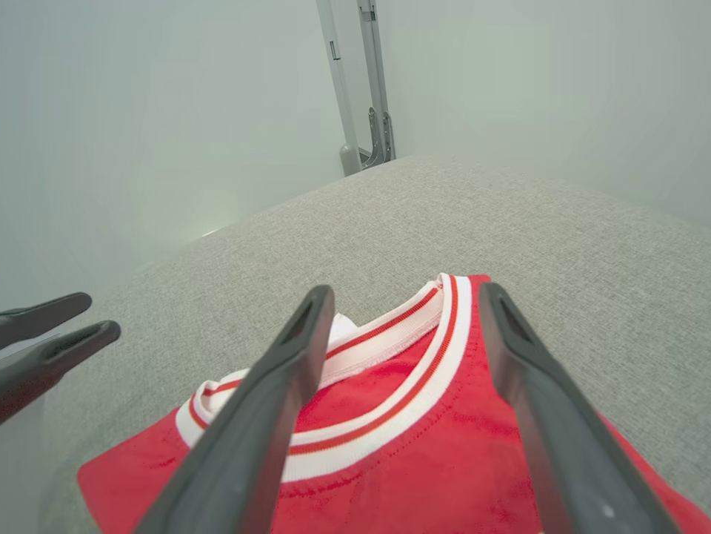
Could you estimate how much farther the spot at pixel (155,72) is from the camera than the garment located at (399,453)? Write 'can't see it' for anything that's not in the picture. 48.2 cm
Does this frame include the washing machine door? no
How far away does the spot at pixel (328,262) sit from the point where this was shot? 30.6 cm
